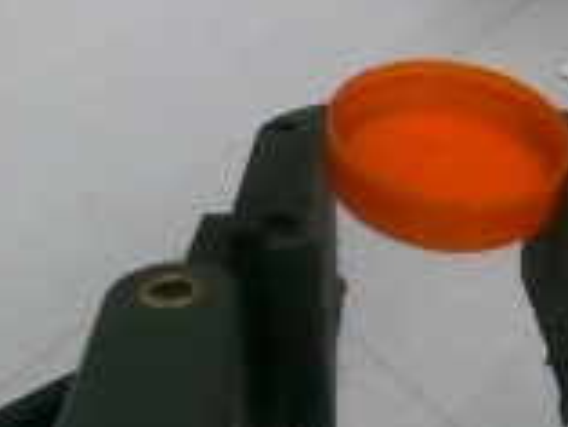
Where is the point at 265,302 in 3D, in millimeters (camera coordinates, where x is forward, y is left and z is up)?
(84, 2, -10)

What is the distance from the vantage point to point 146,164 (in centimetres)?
20.1

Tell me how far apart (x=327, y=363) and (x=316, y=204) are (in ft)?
0.06

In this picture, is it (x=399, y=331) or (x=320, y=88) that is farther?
(x=320, y=88)

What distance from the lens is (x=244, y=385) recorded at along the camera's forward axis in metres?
0.08

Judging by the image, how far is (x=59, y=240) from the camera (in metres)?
0.19

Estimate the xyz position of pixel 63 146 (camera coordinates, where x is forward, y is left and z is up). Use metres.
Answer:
(0.206, 0.055, 0.017)

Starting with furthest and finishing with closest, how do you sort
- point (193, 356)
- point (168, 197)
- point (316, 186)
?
point (168, 197), point (316, 186), point (193, 356)

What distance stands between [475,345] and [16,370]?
0.10 m

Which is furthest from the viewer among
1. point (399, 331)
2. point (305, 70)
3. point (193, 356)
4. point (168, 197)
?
point (305, 70)

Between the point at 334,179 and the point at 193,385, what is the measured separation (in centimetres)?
4.3

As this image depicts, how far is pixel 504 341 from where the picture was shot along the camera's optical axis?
0.16 metres

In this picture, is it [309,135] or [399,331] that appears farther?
[399,331]

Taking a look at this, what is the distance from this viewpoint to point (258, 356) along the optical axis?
0.282ft

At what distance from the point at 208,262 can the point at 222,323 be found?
0.65 inches

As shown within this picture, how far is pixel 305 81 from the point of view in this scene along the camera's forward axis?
21.5cm

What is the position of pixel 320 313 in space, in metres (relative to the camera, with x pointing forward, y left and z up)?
(0.084, -0.004, -0.011)

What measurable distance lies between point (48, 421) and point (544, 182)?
0.06 m

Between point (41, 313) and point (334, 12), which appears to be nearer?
point (41, 313)

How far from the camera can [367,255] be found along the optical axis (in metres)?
0.18

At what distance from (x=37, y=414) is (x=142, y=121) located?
138 millimetres

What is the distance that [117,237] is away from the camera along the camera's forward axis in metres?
0.19

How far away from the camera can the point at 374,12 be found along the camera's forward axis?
9.07 inches
